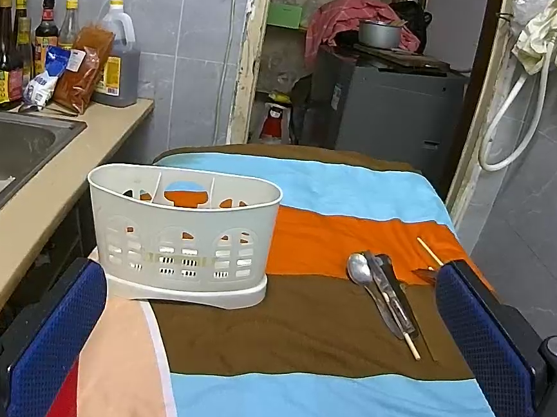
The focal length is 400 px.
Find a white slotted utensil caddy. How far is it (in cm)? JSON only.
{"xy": [161, 249], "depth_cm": 35.4}
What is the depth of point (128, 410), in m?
0.25
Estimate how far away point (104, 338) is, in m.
0.32
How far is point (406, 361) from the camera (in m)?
0.34
